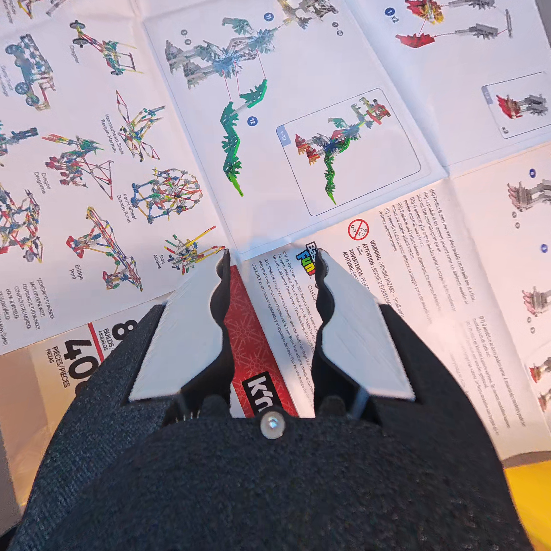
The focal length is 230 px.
[request] Estimate how far from the lens the surface at 181,101 is. Roughly is fine.
[reply] 159 millimeters.
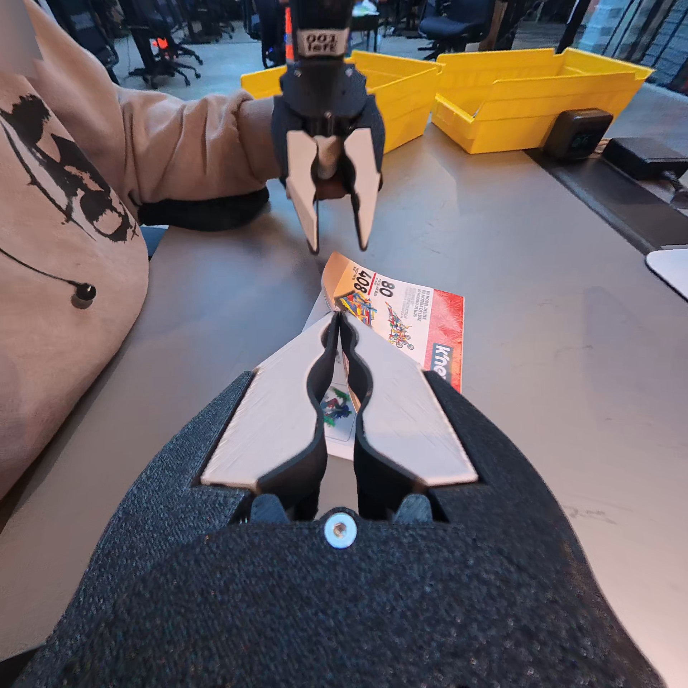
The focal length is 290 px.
[request] Estimate how far from the lens the surface at 590,334 is. Roughly is fine.
[reply] 267 millimeters.
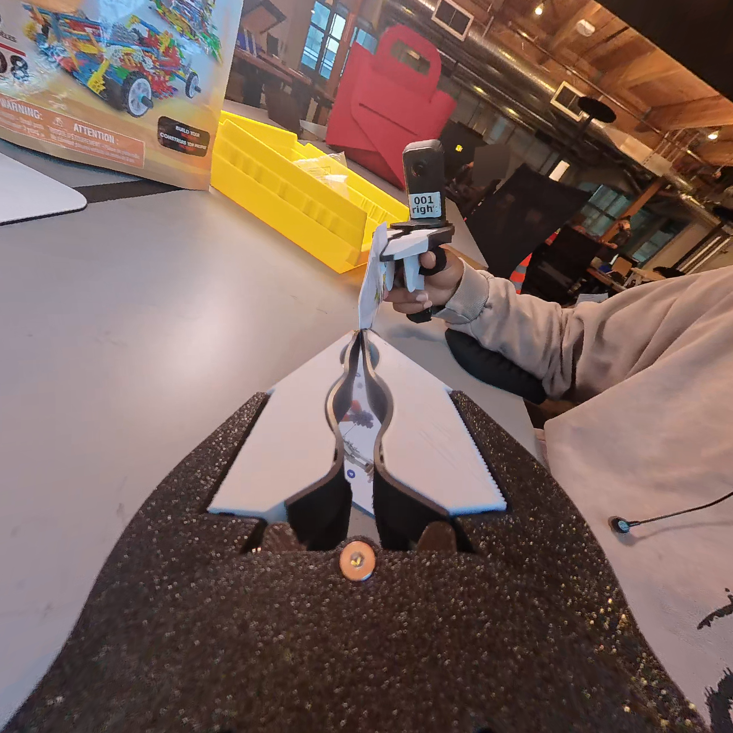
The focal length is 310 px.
[request] Estimate how far from the lens the surface at 72,409 is. Roughly is fine.
[reply] 178 millimeters.
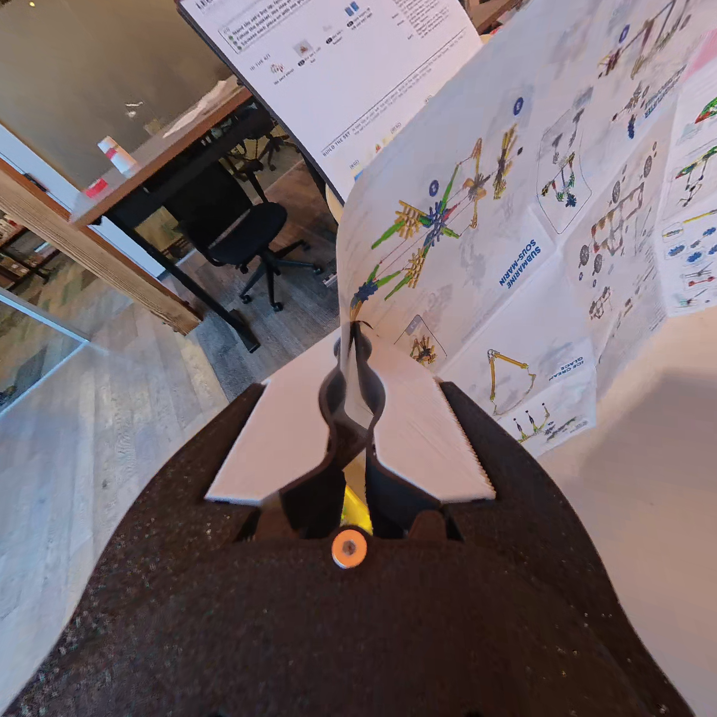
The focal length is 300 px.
[request] Estimate how far from the lens the surface at 15,73 is. Roughly is fine.
[reply] 2178 millimeters.
